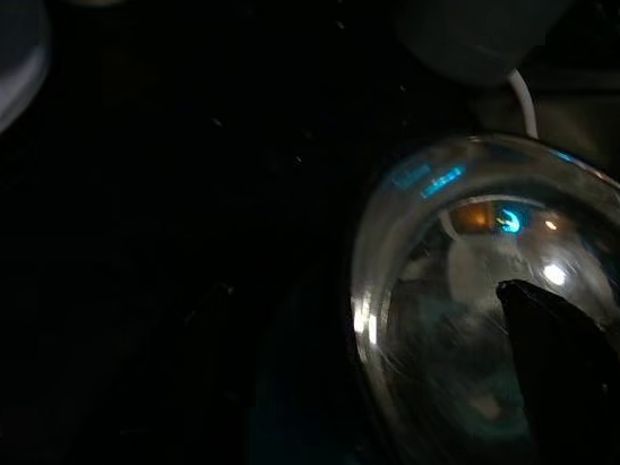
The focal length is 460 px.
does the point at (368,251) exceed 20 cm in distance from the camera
No
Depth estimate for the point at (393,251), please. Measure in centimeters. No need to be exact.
Approx. 15 cm
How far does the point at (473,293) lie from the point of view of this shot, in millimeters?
Approx. 151 mm
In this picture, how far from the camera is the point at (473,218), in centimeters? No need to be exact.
Approx. 16 cm
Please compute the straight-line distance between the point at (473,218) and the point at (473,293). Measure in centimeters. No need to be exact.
Approx. 3 cm
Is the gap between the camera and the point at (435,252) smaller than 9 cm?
No
